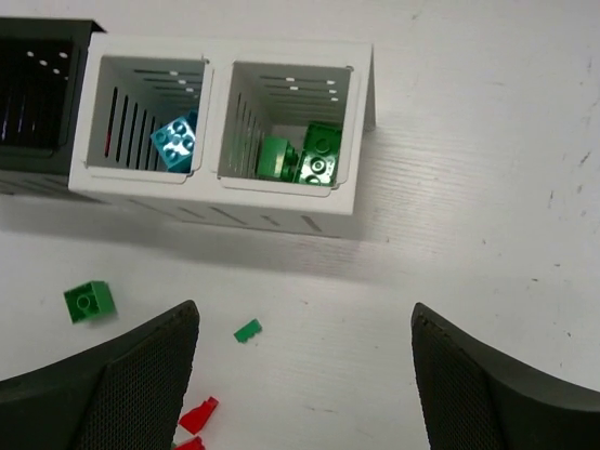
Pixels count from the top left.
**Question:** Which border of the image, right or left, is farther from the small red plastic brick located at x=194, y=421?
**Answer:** right

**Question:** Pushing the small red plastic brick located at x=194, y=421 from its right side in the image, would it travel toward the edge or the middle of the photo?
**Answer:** the edge

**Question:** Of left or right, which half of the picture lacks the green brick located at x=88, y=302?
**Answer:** right

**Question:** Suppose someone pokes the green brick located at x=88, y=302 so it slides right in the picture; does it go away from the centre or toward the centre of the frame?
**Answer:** toward the centre

